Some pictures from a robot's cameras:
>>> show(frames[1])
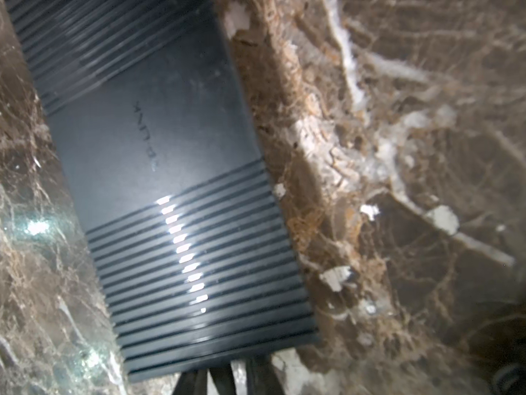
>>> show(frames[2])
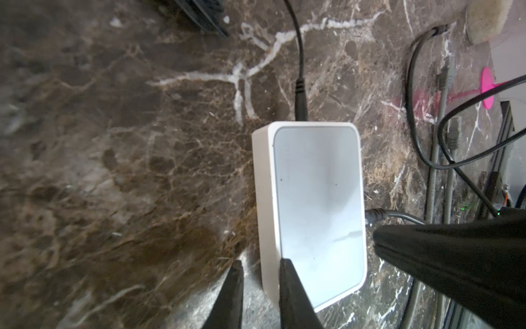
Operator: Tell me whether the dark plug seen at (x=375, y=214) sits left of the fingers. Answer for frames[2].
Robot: no
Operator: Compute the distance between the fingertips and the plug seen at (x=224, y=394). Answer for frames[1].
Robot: The gap is 1.2 centimetres.
